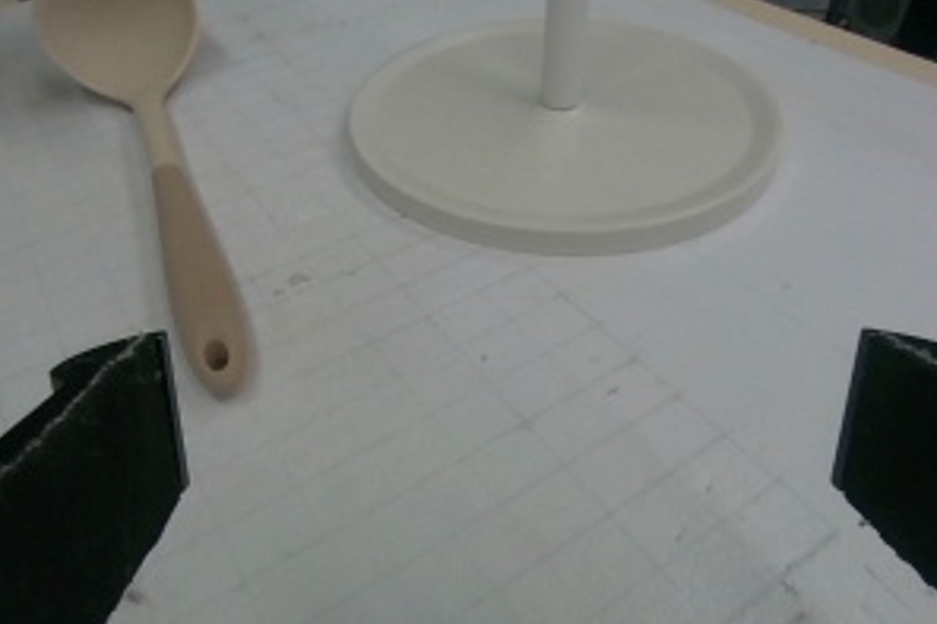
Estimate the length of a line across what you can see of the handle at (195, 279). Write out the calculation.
Actual size ≈ 2.3 cm
Endpoints: (168, 288), (229, 270)
Apparent size = √((229 − 168)² + (288 − 270)²) = 64 px
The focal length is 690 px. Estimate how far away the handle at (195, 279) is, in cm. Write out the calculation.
Distance = focal length × actual size / apparent size = 690 × 2.3 / 64 = 24.8 cm
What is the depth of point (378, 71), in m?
0.38
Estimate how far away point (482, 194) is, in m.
0.29
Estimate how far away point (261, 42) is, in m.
0.44
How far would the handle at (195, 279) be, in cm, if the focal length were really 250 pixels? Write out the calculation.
Distance = focal length × actual size / apparent size = 250 × 2.3 / 64 = 9.0 cm
